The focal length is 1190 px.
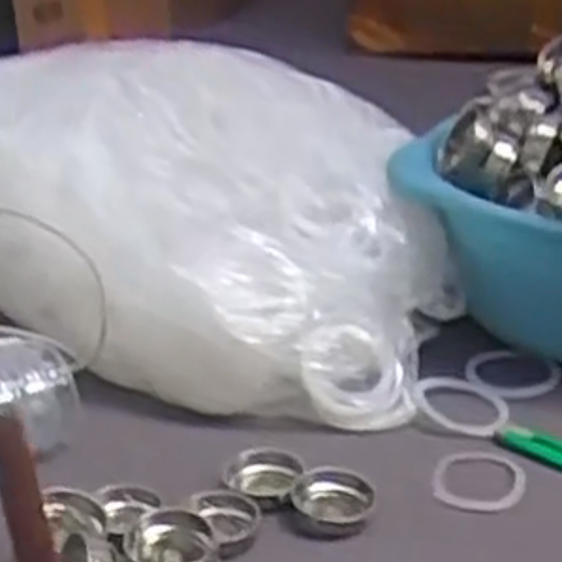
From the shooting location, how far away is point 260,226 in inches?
29.29

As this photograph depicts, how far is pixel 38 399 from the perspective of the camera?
0.701 m

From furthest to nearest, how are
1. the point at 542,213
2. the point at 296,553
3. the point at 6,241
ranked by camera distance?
the point at 6,241 > the point at 542,213 > the point at 296,553

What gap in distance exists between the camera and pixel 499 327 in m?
0.770

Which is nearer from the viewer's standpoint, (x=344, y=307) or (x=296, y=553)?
(x=296, y=553)

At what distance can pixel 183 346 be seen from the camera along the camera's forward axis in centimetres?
71.5

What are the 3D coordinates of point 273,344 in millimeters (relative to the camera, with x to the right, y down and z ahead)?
(-5, 38, 715)

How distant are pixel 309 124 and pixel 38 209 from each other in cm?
19.1

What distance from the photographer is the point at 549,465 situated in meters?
0.673

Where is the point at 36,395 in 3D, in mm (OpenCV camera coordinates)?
(-145, 68, 699)

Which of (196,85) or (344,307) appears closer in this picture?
(344,307)

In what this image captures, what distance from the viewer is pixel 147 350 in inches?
29.12

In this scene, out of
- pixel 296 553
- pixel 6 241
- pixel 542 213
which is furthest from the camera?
pixel 6 241

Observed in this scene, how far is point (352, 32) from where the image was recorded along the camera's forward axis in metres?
1.560

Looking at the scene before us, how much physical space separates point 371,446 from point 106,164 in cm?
25.7

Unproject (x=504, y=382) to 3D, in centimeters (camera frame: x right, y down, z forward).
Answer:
(14.1, 6.5, 76.4)

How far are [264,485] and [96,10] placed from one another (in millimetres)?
823

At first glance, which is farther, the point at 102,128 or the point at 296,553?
the point at 102,128

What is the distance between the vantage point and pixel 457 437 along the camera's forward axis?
27.76 inches

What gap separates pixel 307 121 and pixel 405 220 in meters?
0.103

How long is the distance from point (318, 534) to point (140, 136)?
303mm

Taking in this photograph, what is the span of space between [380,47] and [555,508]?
0.937m

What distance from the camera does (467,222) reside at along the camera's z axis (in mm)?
748
